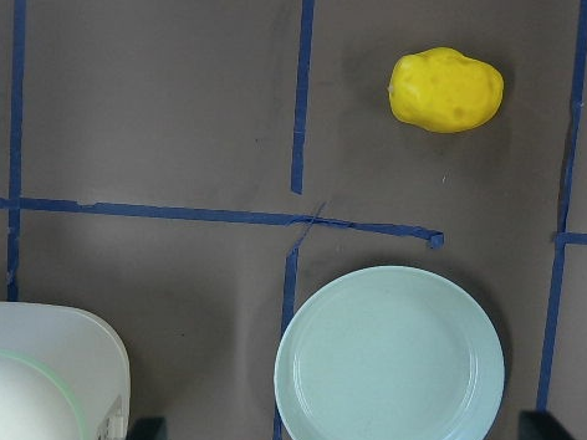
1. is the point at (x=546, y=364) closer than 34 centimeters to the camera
No.
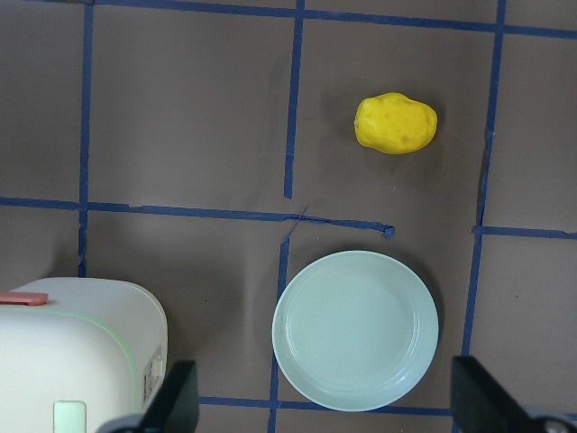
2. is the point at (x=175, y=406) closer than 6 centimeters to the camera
No.
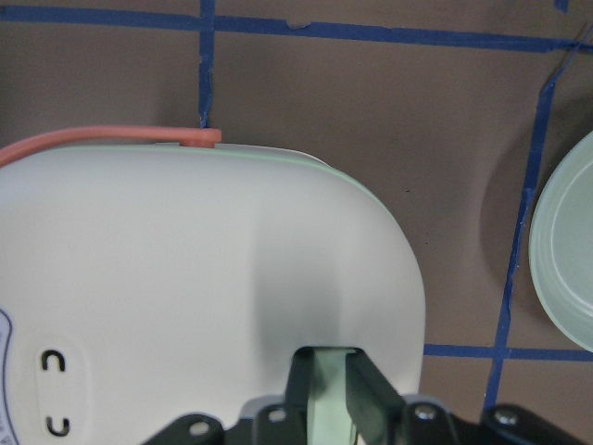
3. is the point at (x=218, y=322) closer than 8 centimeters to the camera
No.
